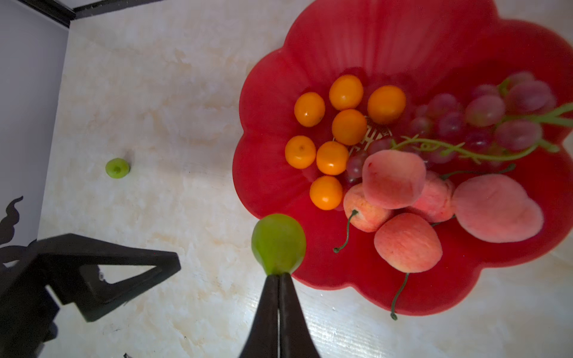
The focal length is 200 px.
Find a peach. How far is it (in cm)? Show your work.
Position in the image: (394, 180)
Edges: (393, 209), (394, 150)
Apparent size = sqrt((394 - 393)^2 + (209 - 150)^2) = 59 px
Physical size ≈ 3.9 cm
Distance = focal length * physical size / apparent size = 200 * 3.9 / 59 = 13.2 cm
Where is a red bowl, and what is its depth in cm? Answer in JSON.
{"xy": [269, 161], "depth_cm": 21.8}
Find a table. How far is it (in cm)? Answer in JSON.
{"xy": [155, 92], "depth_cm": 32.9}
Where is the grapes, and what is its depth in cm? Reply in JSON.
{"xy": [483, 111], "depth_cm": 12.8}
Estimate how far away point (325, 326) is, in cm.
21.4
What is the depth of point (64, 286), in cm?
14.0
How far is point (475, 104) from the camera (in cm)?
13.1
